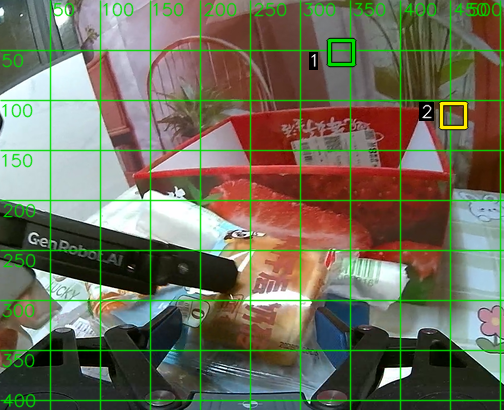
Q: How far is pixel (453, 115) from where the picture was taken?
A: About 416 mm.
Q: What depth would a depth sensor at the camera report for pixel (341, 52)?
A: About 469 mm.
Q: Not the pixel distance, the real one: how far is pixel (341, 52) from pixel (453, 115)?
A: About 231 mm.
